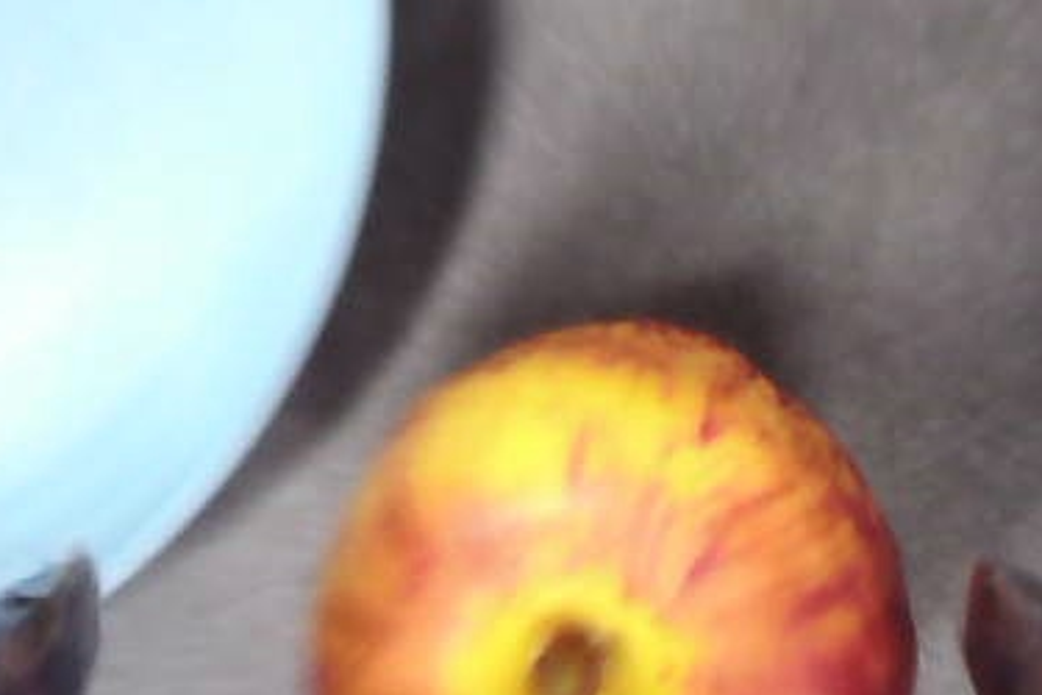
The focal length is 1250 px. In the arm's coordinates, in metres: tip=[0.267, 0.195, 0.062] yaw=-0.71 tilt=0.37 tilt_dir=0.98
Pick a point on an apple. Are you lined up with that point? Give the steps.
Apple: at (615, 646)
Where the gripper would land: (537, 591)
Gap right in the image ≈ 0.008 m
Gap up in the image ≈ -0.005 m
Image right, in the arm's axes = (cos(yaw), sin(yaw)) = (cos(-0.71), sin(-0.71)) = (0.758, -0.652)
Image up, in the arm's axes = (-sin(yaw), cos(yaw)) = (0.652, 0.758)
Move = gap right × image right + gap up × image up = 0.008 × (0.758, -0.652) + (-0.005) × (0.652, 0.758) = (0.003, -0.009) m
Goal = tip + move = (0.267, 0.195) + (0.003, -0.009) = (0.270, 0.186) m
Distance to move = √(0.003² + (-0.009)²) = 0.009 m
Lined up (within 0.02 m)? 0.009 < 0.02, so yes
